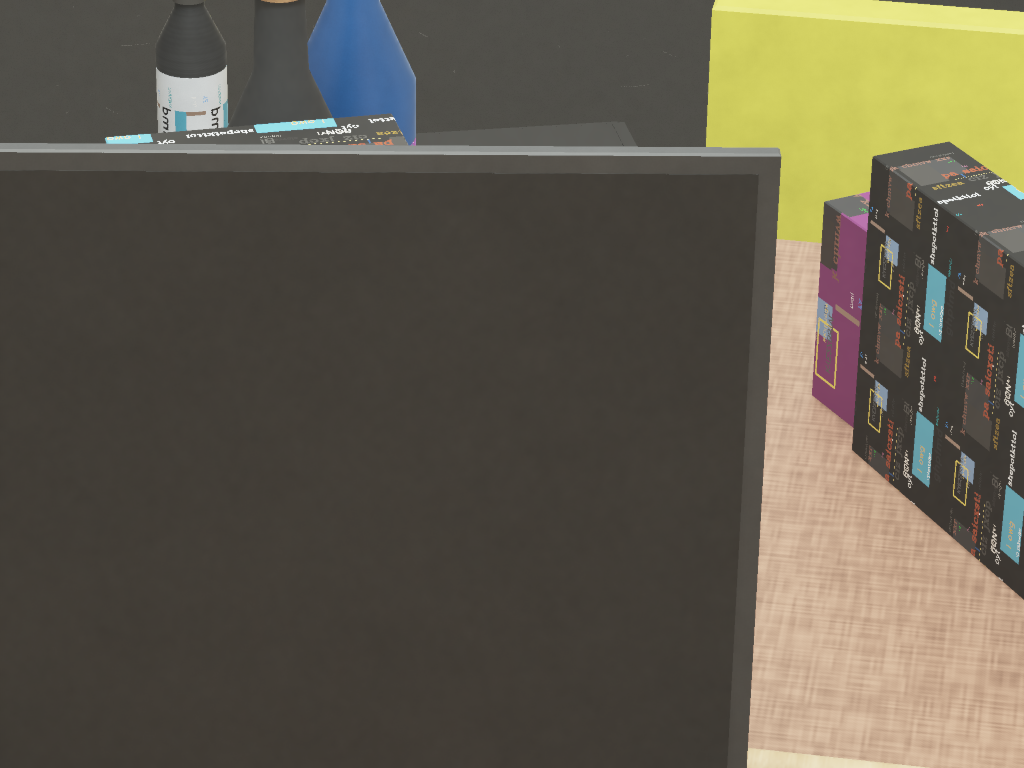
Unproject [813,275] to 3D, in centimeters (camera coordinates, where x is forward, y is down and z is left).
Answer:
(228.0, -7.2, -20.0)

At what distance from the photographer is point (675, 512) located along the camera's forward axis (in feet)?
4.91

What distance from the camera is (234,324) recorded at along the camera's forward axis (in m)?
1.45

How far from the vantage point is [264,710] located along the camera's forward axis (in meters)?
1.54

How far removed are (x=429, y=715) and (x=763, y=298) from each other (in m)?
0.25

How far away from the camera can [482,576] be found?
1.51 metres

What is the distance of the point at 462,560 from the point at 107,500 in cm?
15.7

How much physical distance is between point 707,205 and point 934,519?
0.61 metres

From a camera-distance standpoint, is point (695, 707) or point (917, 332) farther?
point (917, 332)

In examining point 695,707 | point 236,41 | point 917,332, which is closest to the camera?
point 695,707

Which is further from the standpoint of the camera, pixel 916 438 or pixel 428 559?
pixel 916 438

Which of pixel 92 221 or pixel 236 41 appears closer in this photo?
pixel 92 221

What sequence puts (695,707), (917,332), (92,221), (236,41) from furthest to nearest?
(236,41) > (917,332) > (695,707) > (92,221)

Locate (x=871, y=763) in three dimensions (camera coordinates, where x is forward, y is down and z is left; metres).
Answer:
(1.729, 0.191, -0.181)

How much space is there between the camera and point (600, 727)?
5.075 ft

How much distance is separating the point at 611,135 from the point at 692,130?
1.66 meters

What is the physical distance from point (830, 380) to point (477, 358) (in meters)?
0.68

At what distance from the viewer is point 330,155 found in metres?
1.41

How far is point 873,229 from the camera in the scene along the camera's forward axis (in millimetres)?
1992

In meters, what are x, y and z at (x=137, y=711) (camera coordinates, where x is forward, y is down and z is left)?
(1.538, 0.147, 0.168)

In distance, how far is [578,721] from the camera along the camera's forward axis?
1.54 metres

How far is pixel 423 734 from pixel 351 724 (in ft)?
0.11

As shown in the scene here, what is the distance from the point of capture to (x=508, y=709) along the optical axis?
1541mm
